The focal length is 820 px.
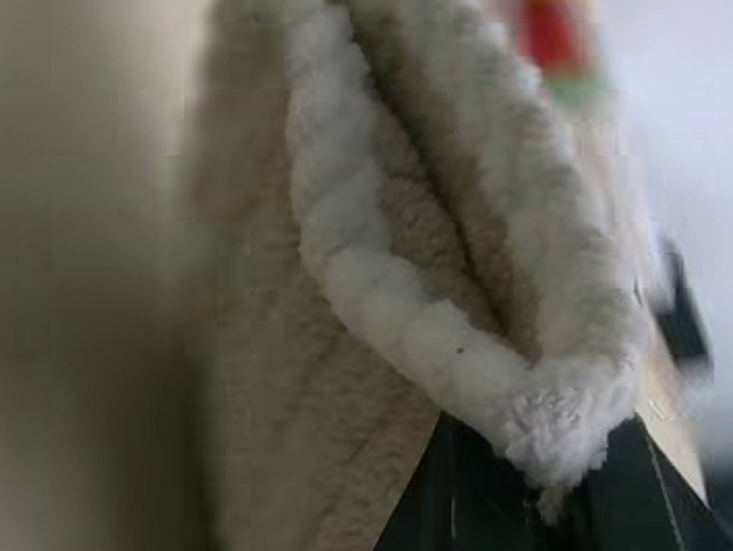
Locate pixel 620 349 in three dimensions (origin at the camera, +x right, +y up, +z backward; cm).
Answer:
(2.2, -0.6, -6.8)

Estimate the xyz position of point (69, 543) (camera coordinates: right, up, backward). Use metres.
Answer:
(-0.041, -0.037, -0.114)

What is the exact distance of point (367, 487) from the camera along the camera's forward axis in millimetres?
93

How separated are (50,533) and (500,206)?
7.5 cm

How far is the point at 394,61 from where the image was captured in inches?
4.25

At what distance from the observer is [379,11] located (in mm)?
111

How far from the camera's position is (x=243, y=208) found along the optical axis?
0.125m

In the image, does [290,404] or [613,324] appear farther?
[290,404]

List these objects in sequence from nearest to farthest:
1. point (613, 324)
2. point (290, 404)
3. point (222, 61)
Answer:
point (613, 324), point (290, 404), point (222, 61)

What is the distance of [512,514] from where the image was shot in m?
0.063

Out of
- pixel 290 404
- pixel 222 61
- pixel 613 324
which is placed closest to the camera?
pixel 613 324

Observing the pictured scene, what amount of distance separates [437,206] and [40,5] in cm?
8.5

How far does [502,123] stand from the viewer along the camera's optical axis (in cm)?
9.1

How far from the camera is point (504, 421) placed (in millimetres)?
67

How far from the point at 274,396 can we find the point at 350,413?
18mm

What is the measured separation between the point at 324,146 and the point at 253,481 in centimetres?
4.8

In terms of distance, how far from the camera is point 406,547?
6.3 centimetres

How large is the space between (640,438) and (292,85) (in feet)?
0.213

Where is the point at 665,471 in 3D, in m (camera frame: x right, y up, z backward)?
(0.026, -0.017, -0.067)

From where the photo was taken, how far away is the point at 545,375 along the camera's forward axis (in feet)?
0.221

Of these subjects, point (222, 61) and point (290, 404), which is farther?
point (222, 61)
